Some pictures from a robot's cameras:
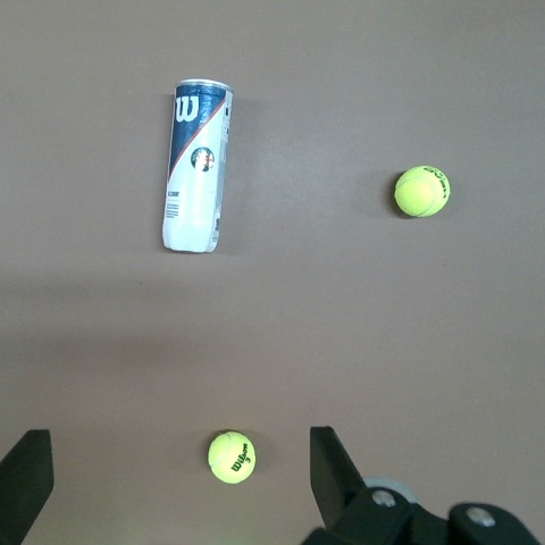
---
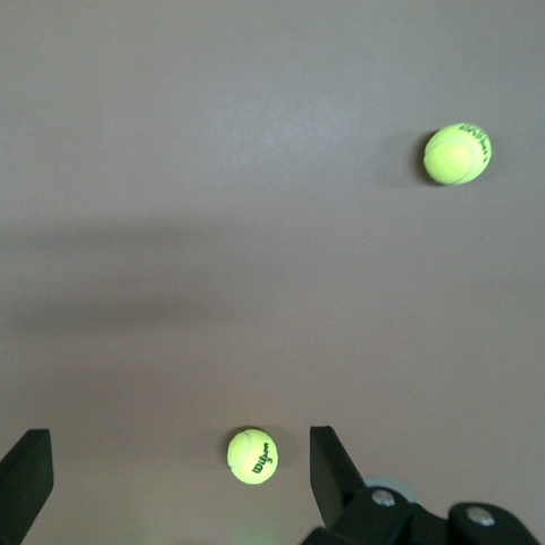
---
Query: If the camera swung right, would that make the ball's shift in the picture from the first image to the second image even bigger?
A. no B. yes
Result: B. yes
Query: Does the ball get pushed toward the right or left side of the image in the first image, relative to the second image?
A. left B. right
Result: B. right
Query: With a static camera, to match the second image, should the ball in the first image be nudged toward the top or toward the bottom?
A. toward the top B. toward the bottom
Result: B. toward the bottom
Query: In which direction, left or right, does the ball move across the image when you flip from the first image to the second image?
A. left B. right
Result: A. left
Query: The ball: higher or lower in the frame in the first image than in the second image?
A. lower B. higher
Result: B. higher
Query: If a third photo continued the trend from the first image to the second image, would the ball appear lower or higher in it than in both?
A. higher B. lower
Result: B. lower
